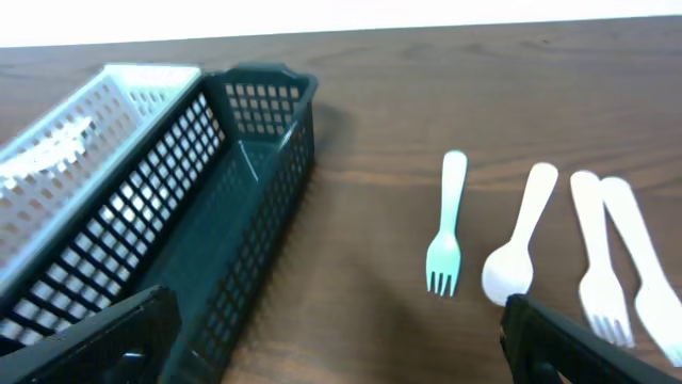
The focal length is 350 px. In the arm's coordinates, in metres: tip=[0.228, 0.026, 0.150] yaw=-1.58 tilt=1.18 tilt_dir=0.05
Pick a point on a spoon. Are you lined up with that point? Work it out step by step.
Spoon: at (507, 268)
Where the gripper would land if lowered vertically: below the image
Error right in the image: about 0.105 m
Error up in the image: about 0.096 m
Image right, in the arm's axes = (cos(yaw), sin(yaw)) = (cos(-1.58), sin(-1.58)) = (-0.009, -1.000)
Image up, in the arm's axes = (-sin(yaw), cos(yaw)) = (1.000, -0.009)
Move = error right * image right + error up * image up = 0.105 * (-0.009, -1.000) + 0.096 * (1.000, -0.009) = (0.095, -0.106) m
Goal = tip + move = (0.228, 0.026) + (0.095, -0.106) = (0.323, -0.080) m
Length of the move = sqrt(0.095^2 + (-0.106)^2) = 0.142 m
Lined up (within 0.02 m)? 0.142 >= 0.02, so no
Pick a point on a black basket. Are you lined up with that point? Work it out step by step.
Black basket: at (176, 228)
Where the gripper would land if lowered vertically: below the image
Error right in the image: about -0.176 m
Error up in the image: about 0.154 m
Image right, in the arm's axes = (cos(yaw), sin(yaw)) = (cos(-1.58), sin(-1.58)) = (-0.009, -1.000)
Image up, in the arm's axes = (-sin(yaw), cos(yaw)) = (1.000, -0.009)
Move = error right * image right + error up * image up = -0.176 * (-0.009, -1.000) + 0.154 * (1.000, -0.009) = (0.156, 0.175) m
Goal = tip + move = (0.228, 0.026) + (0.156, 0.175) = (0.384, 0.201) m
Length of the move = sqrt(0.156^2 + 0.175^2) = 0.234 m
Lined up (within 0.02 m)? 0.234 >= 0.02, so no
